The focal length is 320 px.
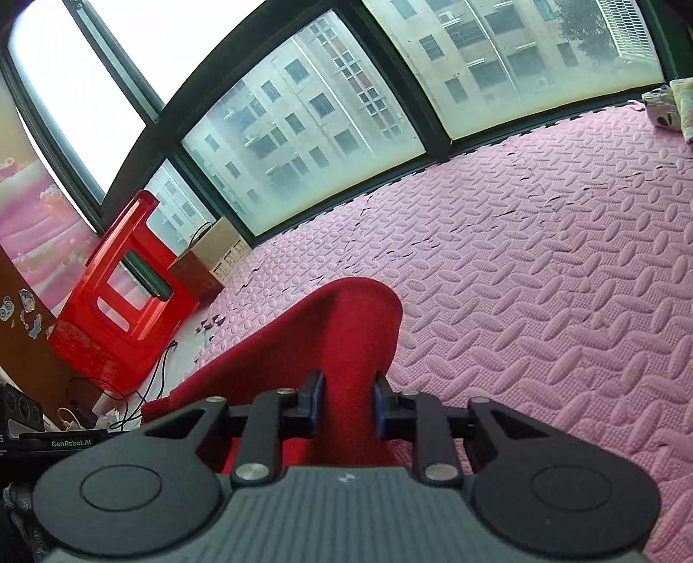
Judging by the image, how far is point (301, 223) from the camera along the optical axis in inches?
30.95

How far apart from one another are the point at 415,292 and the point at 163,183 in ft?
3.009

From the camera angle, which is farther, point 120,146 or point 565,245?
point 120,146

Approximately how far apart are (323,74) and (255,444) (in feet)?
2.326

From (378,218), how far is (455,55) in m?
0.372

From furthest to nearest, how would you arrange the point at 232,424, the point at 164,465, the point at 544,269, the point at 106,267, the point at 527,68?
the point at 106,267
the point at 527,68
the point at 544,269
the point at 232,424
the point at 164,465

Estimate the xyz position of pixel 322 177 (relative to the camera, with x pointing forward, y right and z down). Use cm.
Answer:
(74.7, -5.6, -29.8)

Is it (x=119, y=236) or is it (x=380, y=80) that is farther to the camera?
(x=119, y=236)

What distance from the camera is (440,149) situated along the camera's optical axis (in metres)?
0.573

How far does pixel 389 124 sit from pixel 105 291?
3.433 feet

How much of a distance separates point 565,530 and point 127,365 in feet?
2.760

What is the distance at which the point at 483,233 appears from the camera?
332 millimetres

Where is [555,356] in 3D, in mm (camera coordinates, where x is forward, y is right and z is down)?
(179, 139, 38)

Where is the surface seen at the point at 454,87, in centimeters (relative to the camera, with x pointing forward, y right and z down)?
(50.6, 21.3, -41.6)

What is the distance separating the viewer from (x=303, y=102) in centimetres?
61.7

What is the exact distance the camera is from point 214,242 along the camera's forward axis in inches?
31.33

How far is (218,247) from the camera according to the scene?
803 millimetres

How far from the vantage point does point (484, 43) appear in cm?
42.0

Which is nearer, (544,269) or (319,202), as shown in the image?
(544,269)

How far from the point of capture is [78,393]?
2.560 ft

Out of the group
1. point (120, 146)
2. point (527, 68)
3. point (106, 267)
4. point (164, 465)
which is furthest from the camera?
point (120, 146)

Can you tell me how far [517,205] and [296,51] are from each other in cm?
55.6

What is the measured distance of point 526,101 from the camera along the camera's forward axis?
0.472 meters
